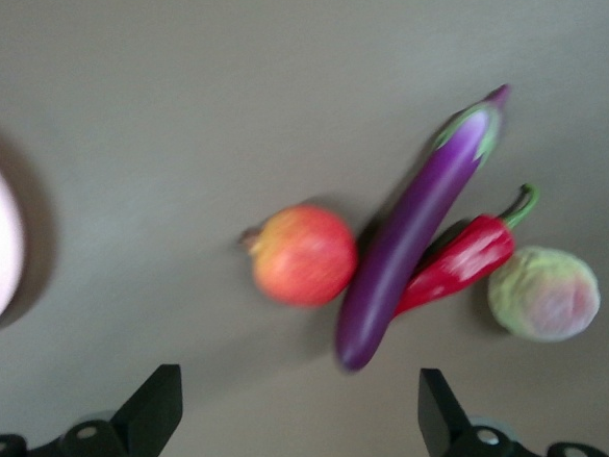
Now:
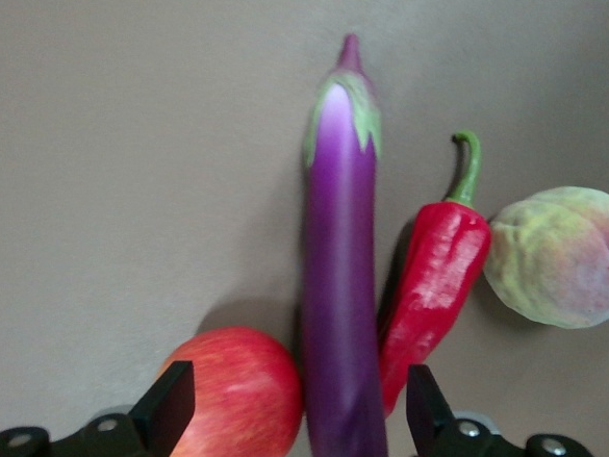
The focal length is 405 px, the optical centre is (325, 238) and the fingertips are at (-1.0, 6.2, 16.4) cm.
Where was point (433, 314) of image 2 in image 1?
[451, 279]
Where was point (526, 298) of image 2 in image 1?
[509, 300]
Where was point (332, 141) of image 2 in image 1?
[460, 143]
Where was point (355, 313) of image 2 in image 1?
[409, 251]
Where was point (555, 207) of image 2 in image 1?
[558, 259]
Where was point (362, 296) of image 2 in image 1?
[419, 244]
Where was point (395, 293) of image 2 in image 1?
[435, 254]
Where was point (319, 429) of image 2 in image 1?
[352, 300]
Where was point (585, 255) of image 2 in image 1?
[558, 294]
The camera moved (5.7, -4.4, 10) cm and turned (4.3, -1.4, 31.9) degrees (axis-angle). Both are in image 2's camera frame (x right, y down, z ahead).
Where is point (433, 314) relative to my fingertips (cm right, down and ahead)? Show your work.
In image 1: (451, 279)
Lens distortion: small
With the camera's turn undone = (451, 279) rotated by (-4.3, 1.4, -31.9) degrees = (473, 232)
Disparity in y = 232 - 314 = -82 px
Pixels from centre = 232 - 238 = -6 px
Depth = (focal length * move down - pixels from centre * move ahead) / disparity = (405 * (-4.4) - (-6) * 10) / (-82) = (-1782 - (-60)) / (-82) = -1722 / (-82) = 21.0 cm
Right of the camera = (x - centre x) * depth / focal length = (433 - 325) * 21.0 / 405 = 5.6 cm
Down from the camera = (y - centre y) * depth / focal length = (314 - 238) * 21.0 / 405 = 3.9 cm
Offset = (right, down, depth) - fingertips = (5.6, 3.9, 21.0) - (-1.0, 6.2, 16.4) = (6.6, -2.3, 4.6) cm
Is that point where the fingertips would close? no
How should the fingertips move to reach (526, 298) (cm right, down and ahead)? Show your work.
In image 1: (509, 300)
Lens distortion: small
With the camera's turn undone = (509, 300) rotated by (-4.3, 1.4, -31.9) degrees = (535, 219)
Disparity in y = 219 - 298 = -79 px
Pixels from centre = 219 - 238 = -19 px
Depth = (focal length * move down - pixels from centre * move ahead) / disparity = (405 * (-4.4) - (-19) * 10) / (-79) = (-1782 - (-190)) / (-79) = -1592 / (-79) = 20.2 cm
Right of the camera = (x - centre x) * depth / focal length = (526 - 325) * 20.2 / 405 = 10.0 cm
Down from the camera = (y - centre y) * depth / focal length = (298 - 238) * 20.2 / 405 = 3.0 cm
Offset = (right, down, depth) - fingertips = (10.0, 3.0, 20.2) - (-1.0, 6.2, 16.4) = (11.0, -3.2, 3.8) cm
Is that point where the fingertips would close? no
